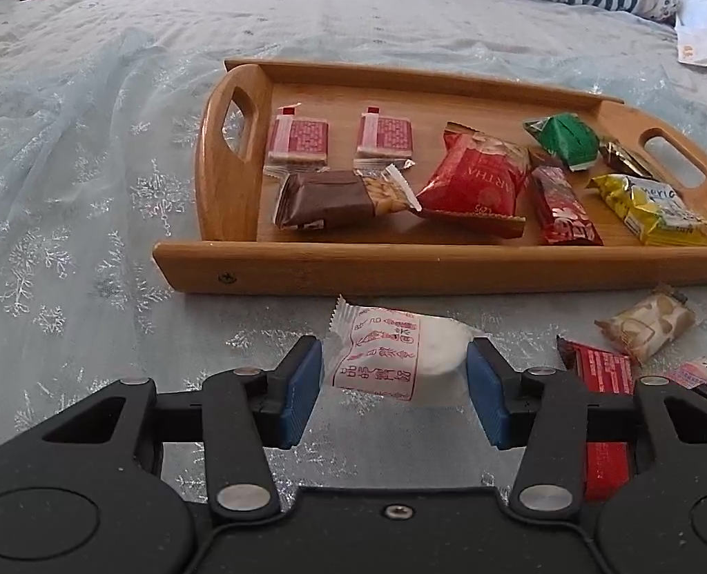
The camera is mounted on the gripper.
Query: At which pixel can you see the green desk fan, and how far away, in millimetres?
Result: not in frame
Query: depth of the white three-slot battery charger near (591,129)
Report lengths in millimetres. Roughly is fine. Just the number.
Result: can't see any white three-slot battery charger
Query: Where in the image can you see the wooden tray?
Result: (471,265)
Query: which of pixel (68,195) and pixel (10,65) does the camera see from farther away
Result: pixel (10,65)
Query: pale blue snowflake bedspread visible? (yes/no)
Result: yes
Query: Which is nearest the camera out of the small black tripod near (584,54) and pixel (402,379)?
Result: not in the image
